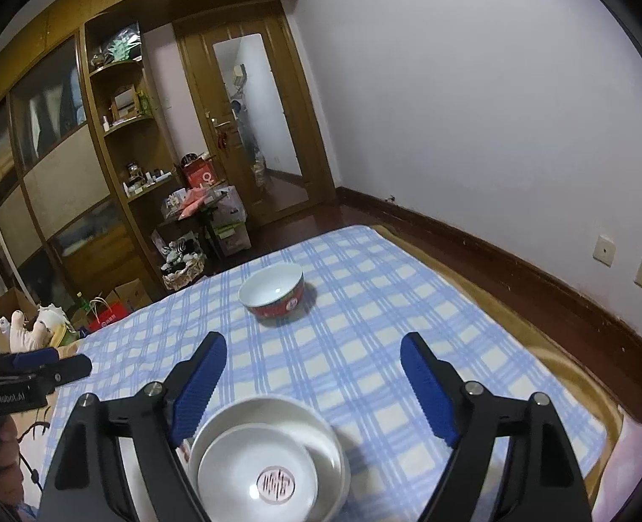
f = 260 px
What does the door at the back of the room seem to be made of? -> It seems to be made of brown wood, with a mirror on its front.
How far does the camera sit from the spot at pixel (390, 175)? -> 155.4 centimeters
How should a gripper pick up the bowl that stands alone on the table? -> Gently, by its rim, keeping it level
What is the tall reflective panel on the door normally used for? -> Checking your appearance
